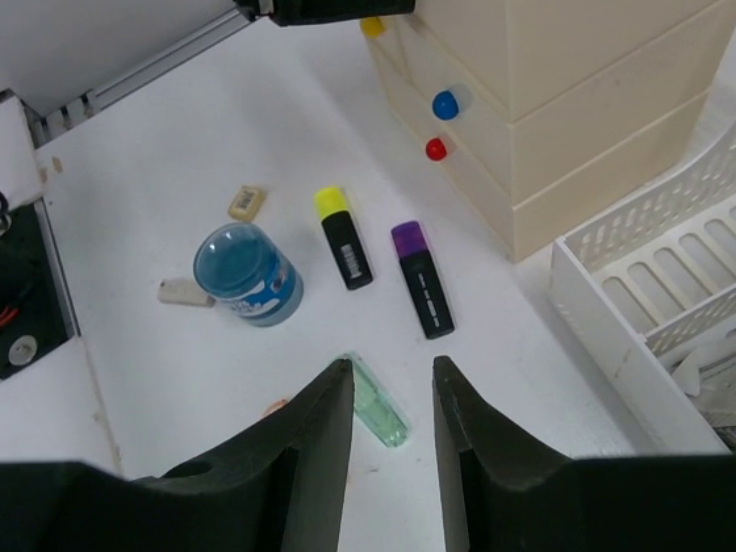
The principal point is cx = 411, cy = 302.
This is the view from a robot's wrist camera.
[request] camera frame is x right, y forward, z up. where is the blue-lidded jar, in inches?
[reply] -5.1, 15.5, 1.0
[request] where is the small eraser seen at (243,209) relative to the camera? answer as x, y, z in inches, using x right, y forward, z up.
[reply] -6.3, 19.4, 3.5
